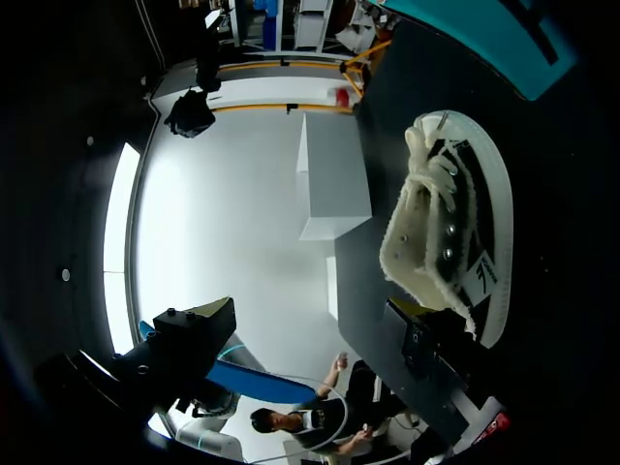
How much farther off is the point at (189, 263) than the point at (399, 155)? (in m) Tell me briefly.
Answer: The gap is 1.22 meters.
Between the point at (235, 78) and the point at (336, 161), which is nearer the lens? Tell me briefly.
Answer: the point at (336, 161)
Is the point at (387, 363) or the point at (285, 358) the nearer one? Tell me briefly.
Answer: The point at (387, 363), I think.
